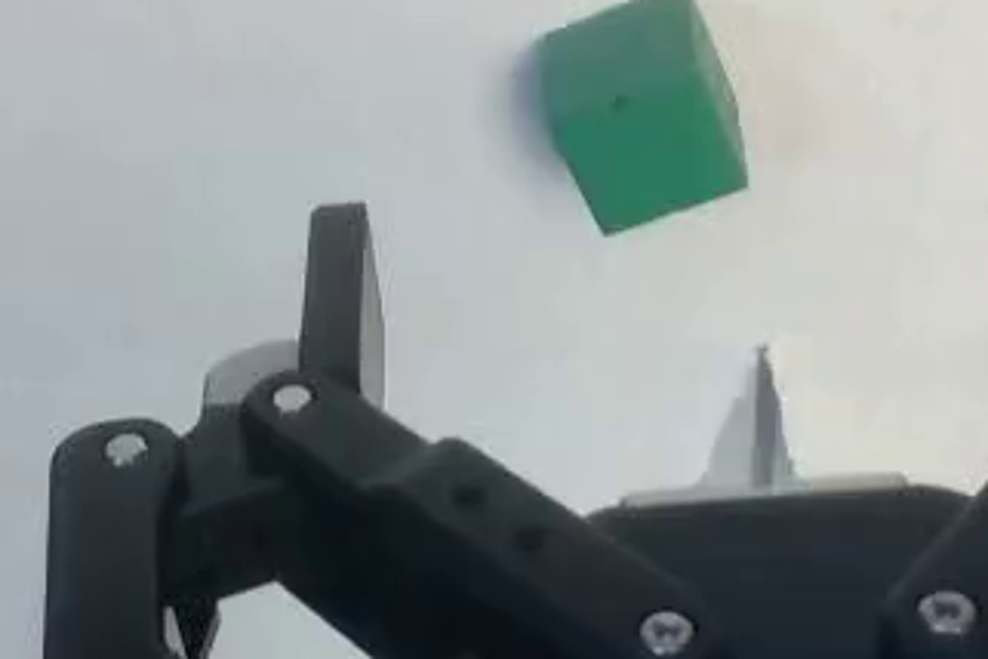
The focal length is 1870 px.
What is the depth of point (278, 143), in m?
0.64
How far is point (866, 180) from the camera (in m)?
0.65
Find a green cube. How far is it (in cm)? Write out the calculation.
Pixel: (647, 106)
Opposite edges: (602, 9), (675, 212)
Apparent span = sqrt((675 - 602)^2 + (212 - 9)^2) = 216 px
Actual span ≈ 6.9 cm
Distance = focal length * actual span / apparent span = 1870 * 6.9 / 216 = 59.7 cm
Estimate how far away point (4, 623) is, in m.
0.83
